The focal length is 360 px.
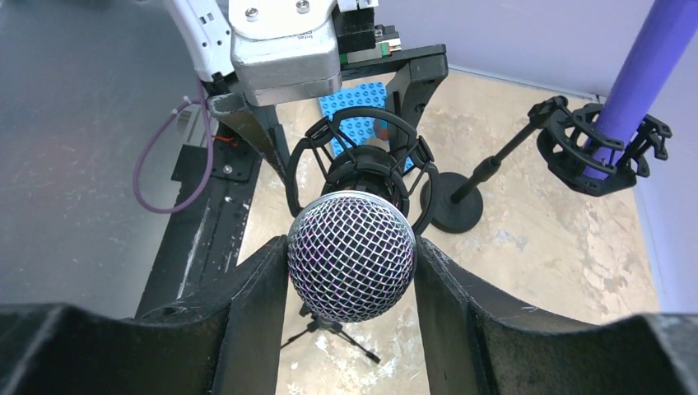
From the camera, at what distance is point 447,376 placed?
92mm

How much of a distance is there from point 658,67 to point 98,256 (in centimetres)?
66.1

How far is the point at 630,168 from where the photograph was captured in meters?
0.341

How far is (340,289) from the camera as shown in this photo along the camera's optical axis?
12.4 centimetres

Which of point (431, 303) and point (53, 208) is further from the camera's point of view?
point (53, 208)

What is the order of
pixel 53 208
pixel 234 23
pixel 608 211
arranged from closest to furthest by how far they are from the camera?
1. pixel 234 23
2. pixel 53 208
3. pixel 608 211

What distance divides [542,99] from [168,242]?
2.493 feet

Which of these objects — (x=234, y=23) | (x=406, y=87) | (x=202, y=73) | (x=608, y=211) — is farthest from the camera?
(x=608, y=211)

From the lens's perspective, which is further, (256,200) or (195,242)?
(256,200)

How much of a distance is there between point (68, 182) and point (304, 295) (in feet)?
1.871

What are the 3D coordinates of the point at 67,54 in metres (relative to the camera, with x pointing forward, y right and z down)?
(0.609, -0.498, -0.255)

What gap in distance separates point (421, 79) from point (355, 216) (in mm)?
112

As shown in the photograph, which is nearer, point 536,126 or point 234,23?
point 234,23

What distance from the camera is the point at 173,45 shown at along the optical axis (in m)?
0.651

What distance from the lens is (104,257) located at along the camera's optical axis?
19.48 inches

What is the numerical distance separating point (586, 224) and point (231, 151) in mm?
638

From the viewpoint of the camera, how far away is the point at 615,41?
70.0 centimetres

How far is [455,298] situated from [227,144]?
1.859 ft

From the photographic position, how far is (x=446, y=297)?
9.3 cm

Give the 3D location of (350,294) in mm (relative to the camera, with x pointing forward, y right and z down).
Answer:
(125, -2, 32)

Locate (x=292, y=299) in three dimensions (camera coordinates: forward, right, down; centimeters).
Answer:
(52.0, -9.2, 14.1)

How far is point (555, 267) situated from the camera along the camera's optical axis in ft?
1.977

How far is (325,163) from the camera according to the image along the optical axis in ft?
2.011
